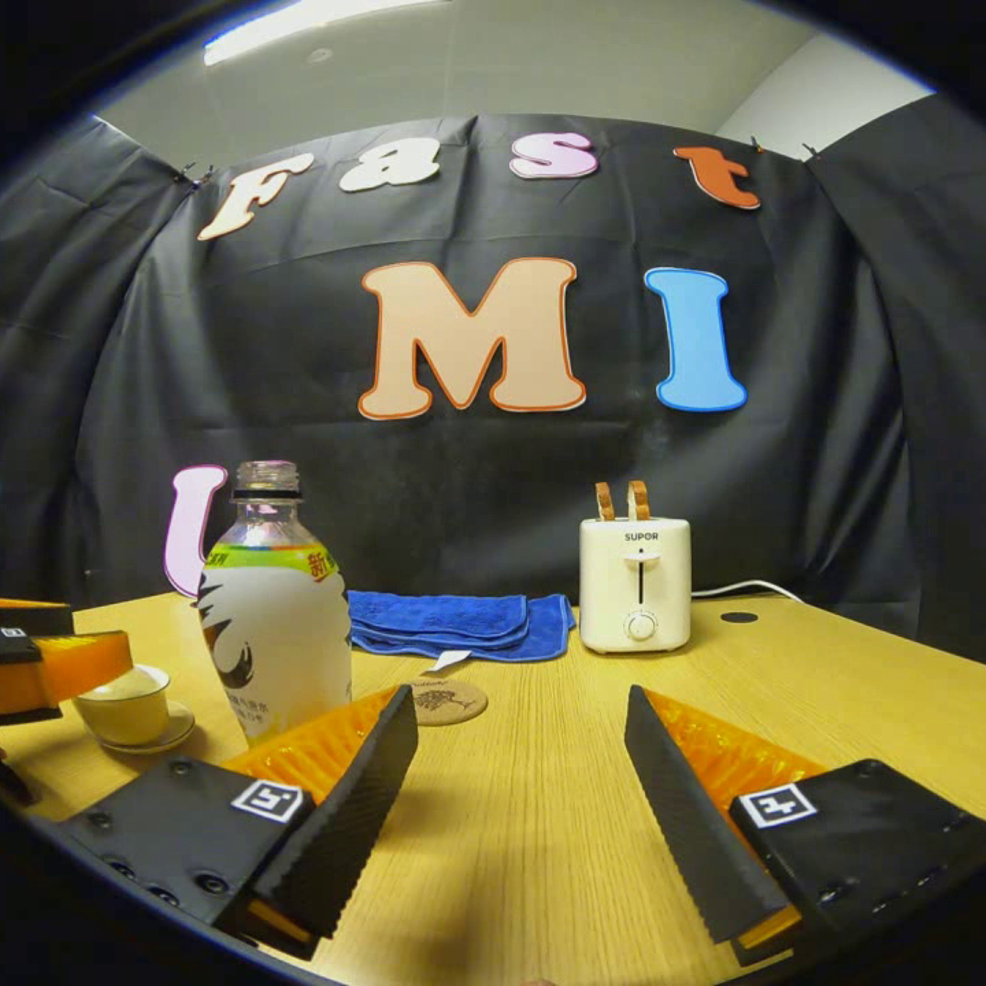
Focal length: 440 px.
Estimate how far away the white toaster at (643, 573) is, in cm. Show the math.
Actual size ≈ 13.4 cm
Edge pixels: (579, 572), (690, 574)
Apparent size = sqrt((690 - 579)^2 + (574 - 572)^2) = 111 px
Distance from the camera = focal length * actual size / apparent size = 440 * 13.4 / 111 = 53.1 cm
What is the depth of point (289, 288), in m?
0.692
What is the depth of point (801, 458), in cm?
72.0
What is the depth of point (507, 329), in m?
0.766
